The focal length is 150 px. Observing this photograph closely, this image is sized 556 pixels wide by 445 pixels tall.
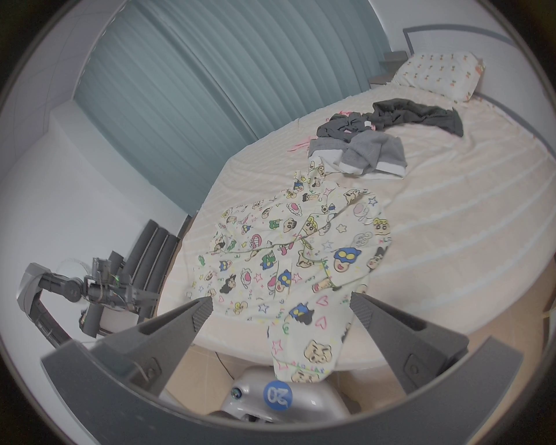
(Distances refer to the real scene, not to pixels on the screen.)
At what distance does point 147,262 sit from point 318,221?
213.7cm

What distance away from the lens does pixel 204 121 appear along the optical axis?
4.331 ft

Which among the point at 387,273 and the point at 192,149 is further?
the point at 192,149

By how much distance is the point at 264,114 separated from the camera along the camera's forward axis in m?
1.288

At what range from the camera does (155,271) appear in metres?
1.536

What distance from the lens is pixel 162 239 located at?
1.780 metres

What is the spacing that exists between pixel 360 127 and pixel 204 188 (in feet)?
6.889

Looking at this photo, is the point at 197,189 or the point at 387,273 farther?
the point at 197,189

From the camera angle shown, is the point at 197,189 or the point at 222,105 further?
the point at 197,189

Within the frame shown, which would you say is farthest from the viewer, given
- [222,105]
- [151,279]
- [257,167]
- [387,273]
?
[151,279]

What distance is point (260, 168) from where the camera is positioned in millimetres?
803

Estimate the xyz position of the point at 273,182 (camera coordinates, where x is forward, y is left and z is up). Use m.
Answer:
(0.627, 0.019, 0.169)

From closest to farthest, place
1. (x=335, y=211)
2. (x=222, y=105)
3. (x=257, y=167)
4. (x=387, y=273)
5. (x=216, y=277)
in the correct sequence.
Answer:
(x=387, y=273), (x=335, y=211), (x=216, y=277), (x=257, y=167), (x=222, y=105)

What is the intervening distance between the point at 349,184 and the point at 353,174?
4.4cm

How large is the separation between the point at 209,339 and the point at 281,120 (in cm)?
169.5

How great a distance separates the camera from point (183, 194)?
2074 mm

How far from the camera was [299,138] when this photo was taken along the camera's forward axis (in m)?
0.795

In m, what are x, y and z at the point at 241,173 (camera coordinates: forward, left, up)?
(0.940, 0.240, 0.324)

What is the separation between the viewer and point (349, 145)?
362 millimetres

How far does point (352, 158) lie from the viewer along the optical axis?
36.0 cm

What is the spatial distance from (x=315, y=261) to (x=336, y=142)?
0.381m

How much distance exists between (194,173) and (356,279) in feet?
7.071

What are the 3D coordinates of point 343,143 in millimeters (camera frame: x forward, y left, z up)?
(416, -206, 249)
